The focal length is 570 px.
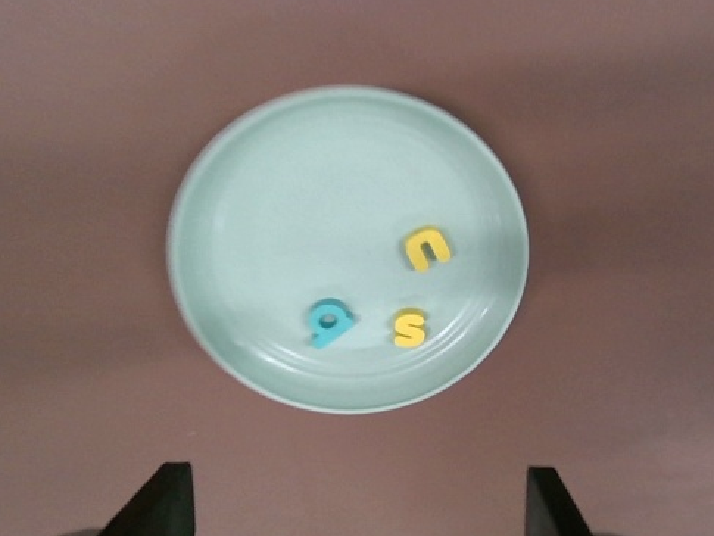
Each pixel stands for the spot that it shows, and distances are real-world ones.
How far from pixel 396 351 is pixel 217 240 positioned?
0.426 ft

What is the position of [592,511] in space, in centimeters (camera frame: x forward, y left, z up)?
(43.9, -18.8, -19.5)

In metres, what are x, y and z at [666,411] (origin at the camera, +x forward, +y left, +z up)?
(0.396, -0.225, -0.105)

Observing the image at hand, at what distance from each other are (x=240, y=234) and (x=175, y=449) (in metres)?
0.174

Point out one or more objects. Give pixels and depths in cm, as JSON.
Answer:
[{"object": "green plate", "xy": [265, 195], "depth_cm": 32.3}]

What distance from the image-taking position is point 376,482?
422 millimetres

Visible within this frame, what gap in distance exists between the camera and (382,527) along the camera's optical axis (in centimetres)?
44.3

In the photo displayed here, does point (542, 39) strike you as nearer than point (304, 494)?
Yes

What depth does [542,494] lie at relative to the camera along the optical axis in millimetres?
127

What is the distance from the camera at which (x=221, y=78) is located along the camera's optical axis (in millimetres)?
300

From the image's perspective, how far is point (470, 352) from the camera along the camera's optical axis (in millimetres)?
349

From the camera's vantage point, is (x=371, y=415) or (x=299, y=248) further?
(x=371, y=415)

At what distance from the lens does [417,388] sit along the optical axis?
0.360 meters

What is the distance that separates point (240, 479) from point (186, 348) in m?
0.116

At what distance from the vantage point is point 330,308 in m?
0.346

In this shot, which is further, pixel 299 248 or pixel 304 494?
pixel 304 494

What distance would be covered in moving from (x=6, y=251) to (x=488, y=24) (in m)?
0.297

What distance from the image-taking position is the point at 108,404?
38.9 cm
